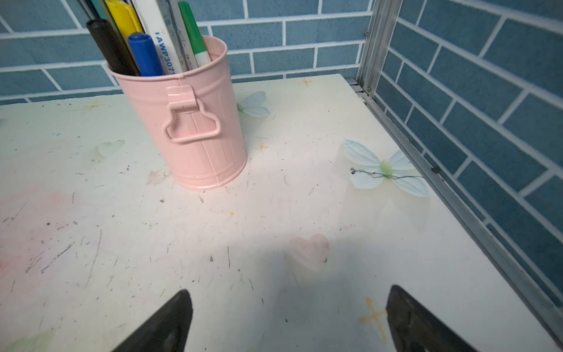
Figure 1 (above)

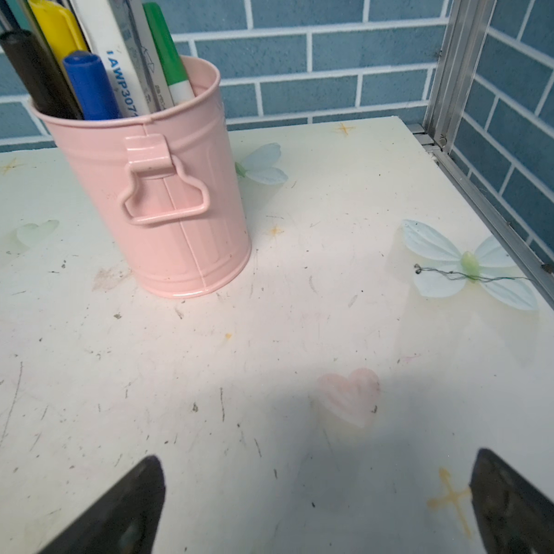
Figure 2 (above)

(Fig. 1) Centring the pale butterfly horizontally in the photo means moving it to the left.
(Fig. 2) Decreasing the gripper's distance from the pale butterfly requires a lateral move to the right.
